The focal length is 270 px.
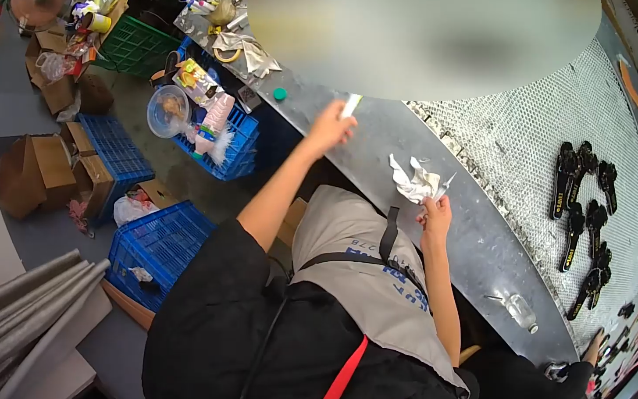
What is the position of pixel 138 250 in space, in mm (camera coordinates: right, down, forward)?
(-818, 256, 1025)

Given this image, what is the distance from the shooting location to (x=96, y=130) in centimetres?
133.5

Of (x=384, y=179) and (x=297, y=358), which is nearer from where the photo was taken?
(x=297, y=358)

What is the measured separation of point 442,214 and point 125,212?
1.65 metres

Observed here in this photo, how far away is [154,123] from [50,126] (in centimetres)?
140.7

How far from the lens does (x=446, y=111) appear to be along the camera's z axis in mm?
640

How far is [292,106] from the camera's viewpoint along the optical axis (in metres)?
0.68

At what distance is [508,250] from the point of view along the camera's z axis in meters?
0.67

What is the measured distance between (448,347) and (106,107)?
2.52m

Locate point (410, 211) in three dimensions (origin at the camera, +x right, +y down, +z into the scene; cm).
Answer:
(27.2, 3.9, 76.5)

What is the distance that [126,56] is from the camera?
1097mm

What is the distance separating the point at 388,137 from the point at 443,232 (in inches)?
10.74

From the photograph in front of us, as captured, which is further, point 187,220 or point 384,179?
point 187,220

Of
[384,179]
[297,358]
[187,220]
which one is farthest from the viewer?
[187,220]

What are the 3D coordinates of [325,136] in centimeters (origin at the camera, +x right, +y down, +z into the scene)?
(1.3, -12.4, 52.6)

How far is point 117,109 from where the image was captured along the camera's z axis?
167.9cm

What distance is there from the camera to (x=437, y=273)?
0.51 m

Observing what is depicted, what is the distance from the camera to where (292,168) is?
0.49 m

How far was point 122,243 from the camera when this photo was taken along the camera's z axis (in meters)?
1.00

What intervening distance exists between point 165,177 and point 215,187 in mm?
456

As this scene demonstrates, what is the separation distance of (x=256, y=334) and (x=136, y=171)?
70.85 inches

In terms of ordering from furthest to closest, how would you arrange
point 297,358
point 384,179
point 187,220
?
point 187,220, point 384,179, point 297,358
